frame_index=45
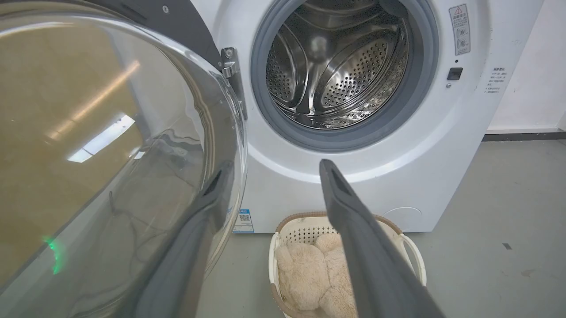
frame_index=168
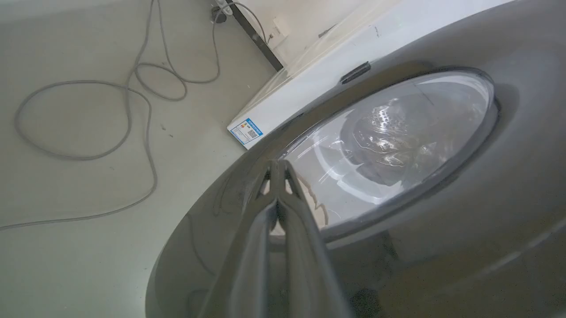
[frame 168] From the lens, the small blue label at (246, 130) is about 27.6 inches away.
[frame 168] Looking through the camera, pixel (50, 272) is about 15.0 inches away.
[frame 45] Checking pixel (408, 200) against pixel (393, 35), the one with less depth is pixel (408, 200).
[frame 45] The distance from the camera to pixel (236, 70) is 15.7 inches.
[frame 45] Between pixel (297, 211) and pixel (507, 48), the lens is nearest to pixel (507, 48).
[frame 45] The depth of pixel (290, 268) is 18.6 inches.
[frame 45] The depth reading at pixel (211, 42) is 12.5 inches.
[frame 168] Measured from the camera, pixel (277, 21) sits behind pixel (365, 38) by 21.8 inches.
